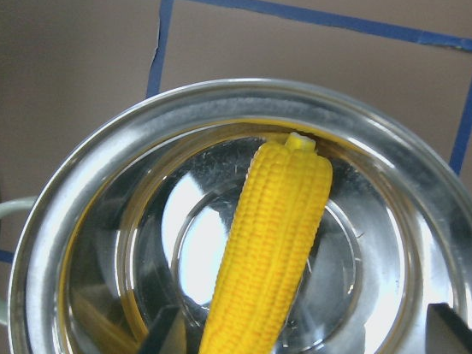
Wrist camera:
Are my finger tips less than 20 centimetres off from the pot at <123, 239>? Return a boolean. true
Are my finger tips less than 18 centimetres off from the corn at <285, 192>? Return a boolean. true
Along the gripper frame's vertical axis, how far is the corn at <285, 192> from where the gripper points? up by 3.8 centimetres
